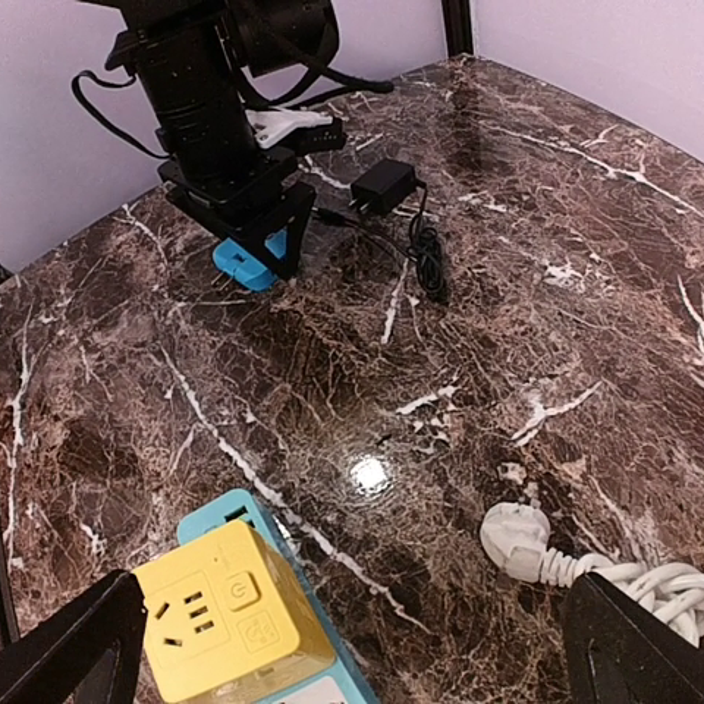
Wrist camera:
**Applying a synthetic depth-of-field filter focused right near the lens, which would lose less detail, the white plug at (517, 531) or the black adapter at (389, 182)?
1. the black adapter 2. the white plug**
2

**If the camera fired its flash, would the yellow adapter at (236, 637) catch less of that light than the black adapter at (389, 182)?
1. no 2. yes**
1

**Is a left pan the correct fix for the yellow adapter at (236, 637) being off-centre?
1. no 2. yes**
2

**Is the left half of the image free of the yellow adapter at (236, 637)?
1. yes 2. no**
2

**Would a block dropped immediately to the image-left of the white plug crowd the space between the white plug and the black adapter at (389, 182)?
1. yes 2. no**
1

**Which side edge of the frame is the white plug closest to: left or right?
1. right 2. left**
1

